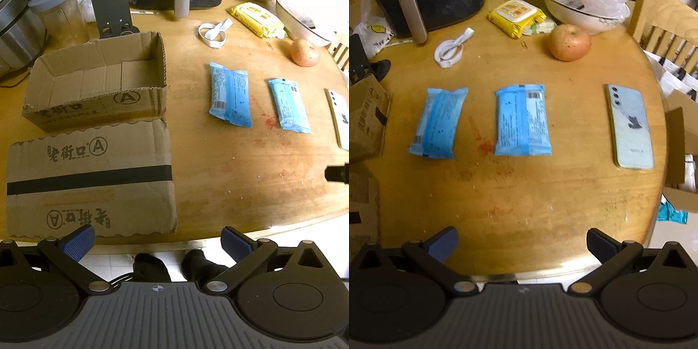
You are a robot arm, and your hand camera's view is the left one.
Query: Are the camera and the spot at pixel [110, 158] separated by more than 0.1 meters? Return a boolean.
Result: true
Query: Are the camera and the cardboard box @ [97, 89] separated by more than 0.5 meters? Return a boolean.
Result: false
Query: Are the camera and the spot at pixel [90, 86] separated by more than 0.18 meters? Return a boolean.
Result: true
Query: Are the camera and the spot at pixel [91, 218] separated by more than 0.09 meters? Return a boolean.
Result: true
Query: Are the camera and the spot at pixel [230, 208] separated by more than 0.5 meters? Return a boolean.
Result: false
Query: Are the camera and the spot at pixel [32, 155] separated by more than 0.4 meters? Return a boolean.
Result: false
